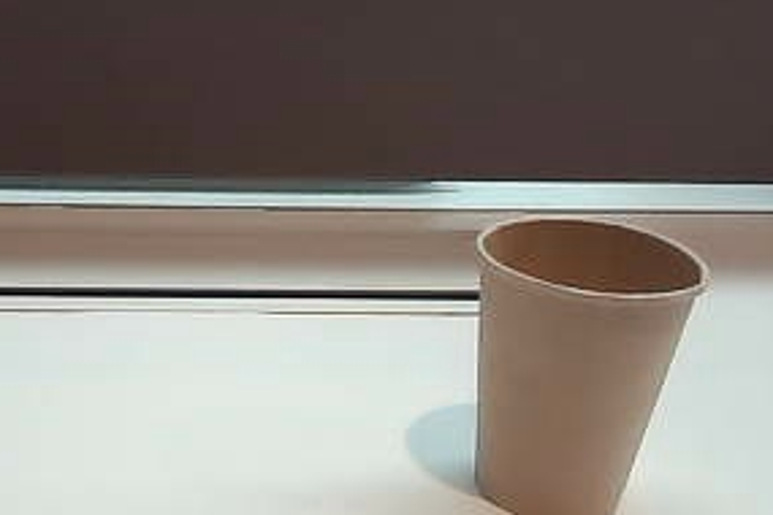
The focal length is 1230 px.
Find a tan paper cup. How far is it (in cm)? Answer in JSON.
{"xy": [587, 296], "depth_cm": 39.3}
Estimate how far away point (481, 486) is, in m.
0.453
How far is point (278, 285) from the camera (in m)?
0.626
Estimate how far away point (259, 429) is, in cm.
48.8
